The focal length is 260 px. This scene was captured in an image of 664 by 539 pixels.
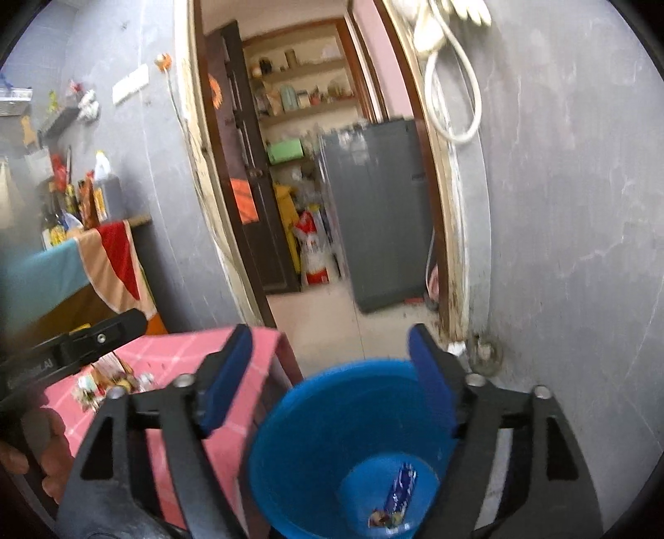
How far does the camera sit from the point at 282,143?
1.619 meters

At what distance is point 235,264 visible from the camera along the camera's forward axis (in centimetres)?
73.7

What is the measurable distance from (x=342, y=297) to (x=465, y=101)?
1149mm

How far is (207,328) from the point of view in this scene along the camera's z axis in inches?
31.16

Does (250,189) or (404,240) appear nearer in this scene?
(404,240)

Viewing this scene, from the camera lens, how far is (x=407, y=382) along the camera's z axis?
301mm

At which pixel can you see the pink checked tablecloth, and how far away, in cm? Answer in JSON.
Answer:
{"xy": [245, 440], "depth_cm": 19.0}

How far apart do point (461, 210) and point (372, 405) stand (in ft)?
1.939

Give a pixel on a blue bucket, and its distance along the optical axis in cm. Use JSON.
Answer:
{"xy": [332, 435], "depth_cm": 34.5}

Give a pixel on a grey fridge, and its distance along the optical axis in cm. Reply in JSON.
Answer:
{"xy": [382, 207], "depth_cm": 103.1}

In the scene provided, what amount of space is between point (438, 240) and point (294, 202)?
1.070 m

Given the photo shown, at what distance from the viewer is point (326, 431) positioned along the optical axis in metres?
0.338

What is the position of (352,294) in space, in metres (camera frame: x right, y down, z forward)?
(0.115, 0.147, 1.171)

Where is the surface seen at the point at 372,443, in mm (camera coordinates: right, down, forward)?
(82, 332, 376)

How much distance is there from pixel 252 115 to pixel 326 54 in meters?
0.877

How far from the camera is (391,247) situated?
1.087 metres

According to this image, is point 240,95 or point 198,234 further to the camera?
point 240,95

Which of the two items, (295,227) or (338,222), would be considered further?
(295,227)

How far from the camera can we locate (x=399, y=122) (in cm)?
92.4

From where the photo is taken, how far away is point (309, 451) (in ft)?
1.026

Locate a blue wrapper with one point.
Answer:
[401, 483]
